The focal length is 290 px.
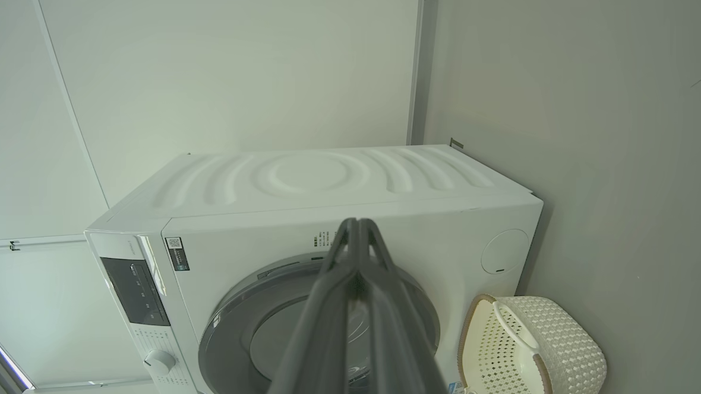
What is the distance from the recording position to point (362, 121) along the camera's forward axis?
1047 millimetres

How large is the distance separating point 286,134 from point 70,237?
2.769 ft

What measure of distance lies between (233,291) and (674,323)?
23.61 inches

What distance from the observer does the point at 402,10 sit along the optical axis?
967 mm

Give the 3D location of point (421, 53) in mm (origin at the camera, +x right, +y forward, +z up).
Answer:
(233, 1010, 471)

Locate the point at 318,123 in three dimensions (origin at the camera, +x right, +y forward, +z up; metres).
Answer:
(-0.107, 1.014, 0.246)

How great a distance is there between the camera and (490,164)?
2.204 feet

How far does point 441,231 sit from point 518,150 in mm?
260

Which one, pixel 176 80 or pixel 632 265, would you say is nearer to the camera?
pixel 632 265

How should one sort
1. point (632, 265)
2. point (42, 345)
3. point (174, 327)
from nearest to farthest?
1. point (632, 265)
2. point (174, 327)
3. point (42, 345)

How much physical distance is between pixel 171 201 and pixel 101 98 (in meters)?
0.646

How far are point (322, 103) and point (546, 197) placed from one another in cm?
71.7

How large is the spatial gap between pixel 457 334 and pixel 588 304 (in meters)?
0.258

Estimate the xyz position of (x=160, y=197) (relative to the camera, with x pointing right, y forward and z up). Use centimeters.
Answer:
(-33.4, 51.2, -0.1)

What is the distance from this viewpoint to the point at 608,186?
421 mm

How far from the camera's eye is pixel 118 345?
1.181 meters

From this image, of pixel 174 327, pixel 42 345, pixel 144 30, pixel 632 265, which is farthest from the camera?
pixel 42 345

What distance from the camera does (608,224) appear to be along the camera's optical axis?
0.419m

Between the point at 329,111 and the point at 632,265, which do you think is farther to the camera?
the point at 329,111

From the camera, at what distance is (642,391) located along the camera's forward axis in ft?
1.154

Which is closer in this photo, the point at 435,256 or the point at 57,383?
the point at 435,256

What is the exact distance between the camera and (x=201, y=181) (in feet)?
1.895

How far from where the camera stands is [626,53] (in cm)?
40.3
